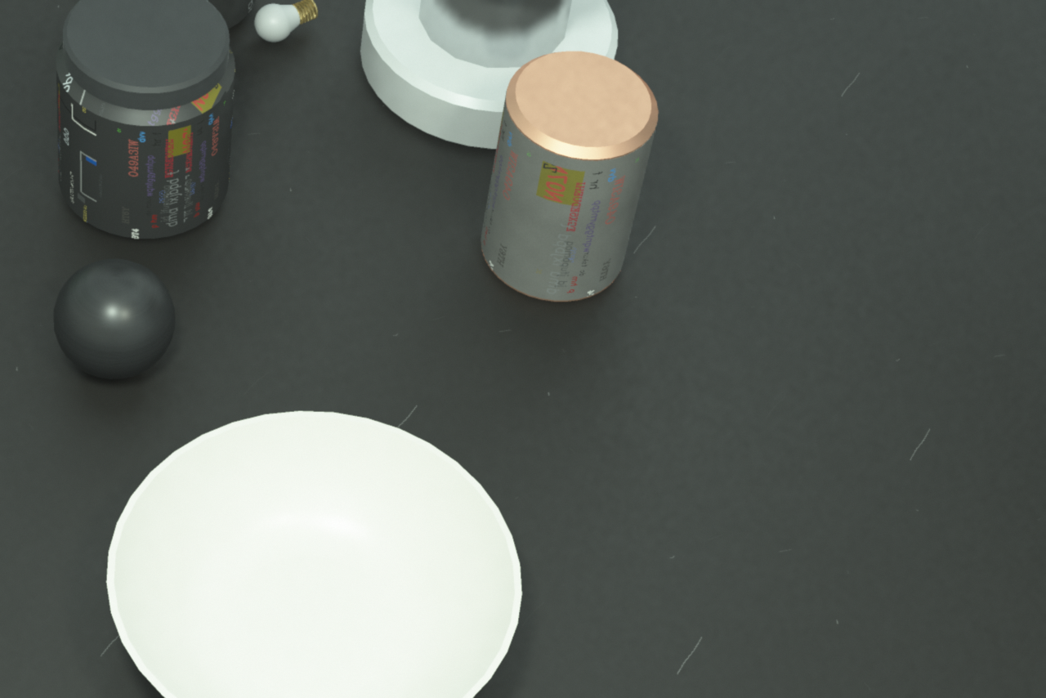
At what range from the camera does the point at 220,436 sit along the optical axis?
3.528 ft

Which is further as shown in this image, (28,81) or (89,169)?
(28,81)

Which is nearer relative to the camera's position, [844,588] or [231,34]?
[844,588]

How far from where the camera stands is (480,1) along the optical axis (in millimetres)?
1235

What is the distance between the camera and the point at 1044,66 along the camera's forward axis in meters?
1.38

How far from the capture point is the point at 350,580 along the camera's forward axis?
108.3 cm

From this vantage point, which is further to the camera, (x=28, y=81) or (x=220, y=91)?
(x=28, y=81)

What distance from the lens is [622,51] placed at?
1341 millimetres

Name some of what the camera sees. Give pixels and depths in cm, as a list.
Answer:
- jar (145,114): 113.7 cm
- can (567,175): 114.0 cm

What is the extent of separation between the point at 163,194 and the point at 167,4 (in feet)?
0.30

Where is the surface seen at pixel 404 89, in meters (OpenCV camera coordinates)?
(-0.062, -0.136, 1.264)

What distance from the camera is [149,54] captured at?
1140 mm

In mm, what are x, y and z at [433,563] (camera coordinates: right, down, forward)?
(-40, 97, 1083)

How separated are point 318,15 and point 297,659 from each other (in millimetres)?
423

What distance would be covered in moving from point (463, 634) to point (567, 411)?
15.6cm

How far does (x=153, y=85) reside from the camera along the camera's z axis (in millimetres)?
1127

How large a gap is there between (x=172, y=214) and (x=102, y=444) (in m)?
0.13

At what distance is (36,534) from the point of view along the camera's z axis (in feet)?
3.55
